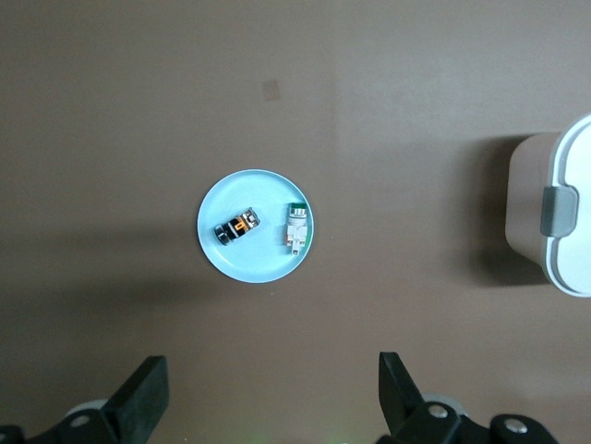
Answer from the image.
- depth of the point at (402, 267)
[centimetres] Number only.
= 61.2
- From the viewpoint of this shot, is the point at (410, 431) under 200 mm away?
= Yep.
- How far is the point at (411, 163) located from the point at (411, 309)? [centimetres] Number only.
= 25.3
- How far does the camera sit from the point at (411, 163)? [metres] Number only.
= 0.578
